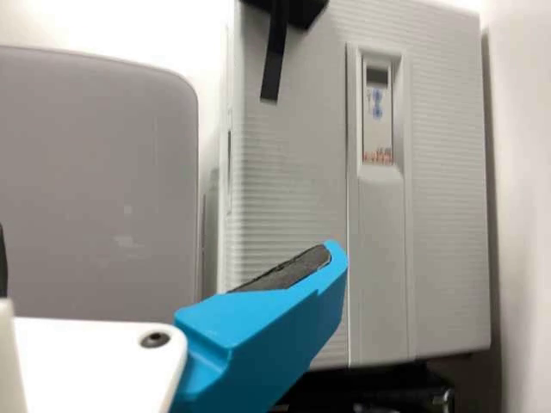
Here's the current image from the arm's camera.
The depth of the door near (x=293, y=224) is 14.4 inches.
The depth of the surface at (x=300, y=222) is 14.5 inches.
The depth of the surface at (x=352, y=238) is 15.1 inches.
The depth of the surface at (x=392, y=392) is 17.3 inches.
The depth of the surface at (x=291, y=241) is 14.3 inches.
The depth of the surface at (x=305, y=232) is 14.5 inches.
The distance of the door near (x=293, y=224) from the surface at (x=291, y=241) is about 0.6 inches.
